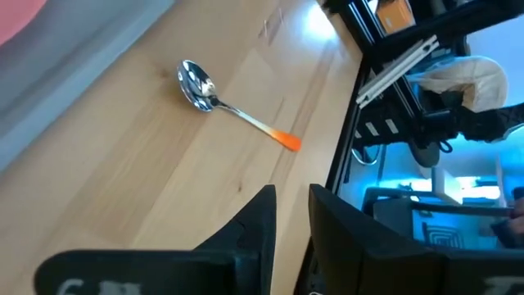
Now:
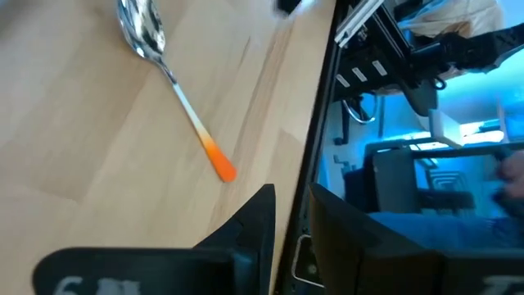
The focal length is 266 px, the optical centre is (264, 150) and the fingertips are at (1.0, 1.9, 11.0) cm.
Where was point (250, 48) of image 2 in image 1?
[284, 106]
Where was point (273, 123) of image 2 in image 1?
[295, 178]
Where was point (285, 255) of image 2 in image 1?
out of view
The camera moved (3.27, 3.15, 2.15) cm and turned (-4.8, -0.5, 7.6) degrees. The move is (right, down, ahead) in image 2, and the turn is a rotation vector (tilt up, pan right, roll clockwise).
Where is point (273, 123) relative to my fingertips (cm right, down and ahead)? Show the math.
Same point in image 1: (295, 178)
Lens distortion: small
With the camera's turn undone = (295, 178) rotated by (4.8, 0.5, -7.6) degrees = (299, 151)
Disparity in y = 151 − 123 = 28 px
Pixels from centre = 151 − 150 = 1 px
Depth = (focal length × move down − pixels from centre × move ahead) ÷ disparity = (266 × 3.15 − 1 × 2.15) ÷ 28 = (837.9 − 2.15) ÷ 28 = 835.75 ÷ 28 = 29.8 cm
Right of the camera = (x − centre x) × depth ÷ focal length = (273 − 264) × 29.8 ÷ 266 = 1.0 cm
Down from the camera = (y − centre y) × depth ÷ focal length = (123 − 150) × 29.8 ÷ 266 = -3.0 cm
Offset = (right, down, depth) − fingertips = (1.0, -3.0, 29.8) − (1.0, 1.9, 11.0) = (0.0, -4.9, 18.8) cm
Between the fingers? no
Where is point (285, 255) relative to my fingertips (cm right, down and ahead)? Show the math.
Same point in image 1: out of view, so can't triangulate
Estimated depth ≈ 27.9 cm
Right of the camera = (x − centre x) × depth ÷ focal length = (285 − 264) × 27.9 ÷ 266 = 2.2 cm
Down from the camera = (y − centre y) × depth ÷ focal length = (255 − 150) × 27.9 ÷ 266 = 11.0 cm
Offset = (right, down, depth) − fingertips = (2.2, 11.0, 27.9) − (1.0, 1.9, 11.0) = (1.2, 9.1, 16.9) cm
Between the fingers? no
